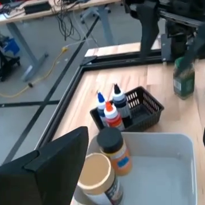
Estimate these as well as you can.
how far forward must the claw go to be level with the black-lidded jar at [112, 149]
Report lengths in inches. Still 6.9 in.
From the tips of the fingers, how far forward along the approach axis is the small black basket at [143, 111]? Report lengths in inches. 14.7 in or so.
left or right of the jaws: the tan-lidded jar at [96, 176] Should be left.
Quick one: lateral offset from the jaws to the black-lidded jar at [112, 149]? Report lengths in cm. Should be 4.1 cm to the left.
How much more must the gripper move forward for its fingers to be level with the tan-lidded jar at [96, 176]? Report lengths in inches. Estimated 5.0 in.
